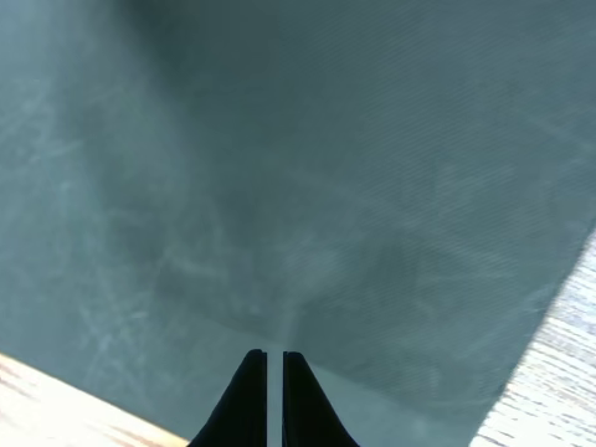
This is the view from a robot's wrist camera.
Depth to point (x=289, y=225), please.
9.5 cm
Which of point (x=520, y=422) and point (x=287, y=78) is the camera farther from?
point (x=520, y=422)
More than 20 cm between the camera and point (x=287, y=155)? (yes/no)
no
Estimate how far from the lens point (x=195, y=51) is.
9.3 cm
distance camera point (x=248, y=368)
8.0 cm
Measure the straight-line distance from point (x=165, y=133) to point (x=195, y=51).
2.0 cm
